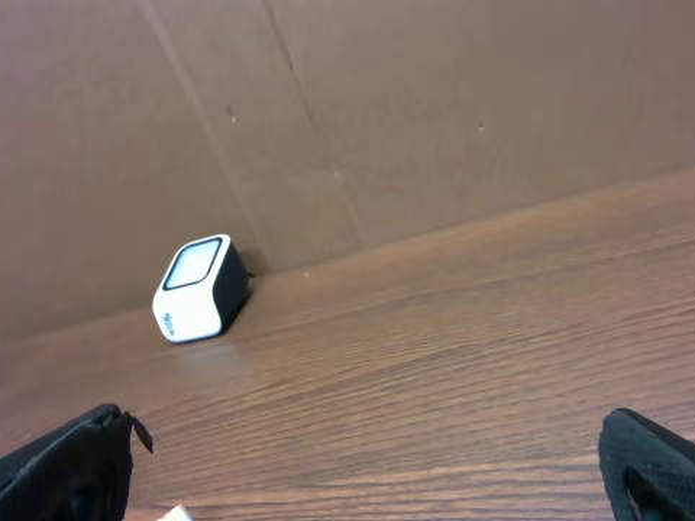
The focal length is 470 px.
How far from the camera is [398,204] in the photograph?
2.052ft

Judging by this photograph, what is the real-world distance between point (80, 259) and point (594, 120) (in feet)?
2.55

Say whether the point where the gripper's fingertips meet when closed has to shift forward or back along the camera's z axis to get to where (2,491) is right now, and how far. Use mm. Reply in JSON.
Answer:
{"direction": "back", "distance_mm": 28}

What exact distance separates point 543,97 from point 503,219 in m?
0.15

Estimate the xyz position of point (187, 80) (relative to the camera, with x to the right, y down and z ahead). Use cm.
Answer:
(-20.0, -22.7, 60.2)

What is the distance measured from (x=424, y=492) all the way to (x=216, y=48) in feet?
1.75

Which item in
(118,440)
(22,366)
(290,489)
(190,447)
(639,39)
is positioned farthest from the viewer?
(22,366)

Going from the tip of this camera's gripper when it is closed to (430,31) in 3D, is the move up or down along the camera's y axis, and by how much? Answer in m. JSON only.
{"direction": "up", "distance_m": 0.292}

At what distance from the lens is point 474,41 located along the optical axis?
51.5 centimetres

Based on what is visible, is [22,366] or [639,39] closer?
[639,39]

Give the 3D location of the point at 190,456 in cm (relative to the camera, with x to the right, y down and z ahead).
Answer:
(-13.3, 16.7, 40.7)

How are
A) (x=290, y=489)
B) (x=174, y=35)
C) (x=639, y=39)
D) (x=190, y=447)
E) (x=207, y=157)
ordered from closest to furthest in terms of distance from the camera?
(x=290, y=489) → (x=190, y=447) → (x=639, y=39) → (x=174, y=35) → (x=207, y=157)

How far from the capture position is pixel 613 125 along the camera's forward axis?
52.6cm

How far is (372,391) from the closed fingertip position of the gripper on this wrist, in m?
0.31

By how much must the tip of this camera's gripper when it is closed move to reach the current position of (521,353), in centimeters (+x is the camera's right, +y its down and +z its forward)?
(13.3, 4.0, 27.1)

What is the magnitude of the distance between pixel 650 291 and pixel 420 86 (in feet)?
1.10

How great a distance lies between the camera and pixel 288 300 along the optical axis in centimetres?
61.0

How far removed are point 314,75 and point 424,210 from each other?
0.715 ft

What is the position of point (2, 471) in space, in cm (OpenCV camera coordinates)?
(-4.9, 3.0, 6.9)

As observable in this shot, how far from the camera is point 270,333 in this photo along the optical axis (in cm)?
54.9

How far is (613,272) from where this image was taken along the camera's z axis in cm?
41.1

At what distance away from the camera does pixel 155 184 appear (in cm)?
68.4

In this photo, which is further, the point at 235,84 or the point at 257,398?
the point at 235,84

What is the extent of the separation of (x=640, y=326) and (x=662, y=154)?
0.30m

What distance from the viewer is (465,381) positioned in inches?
14.24

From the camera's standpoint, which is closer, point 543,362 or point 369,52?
point 543,362

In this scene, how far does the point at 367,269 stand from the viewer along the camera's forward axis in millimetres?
604
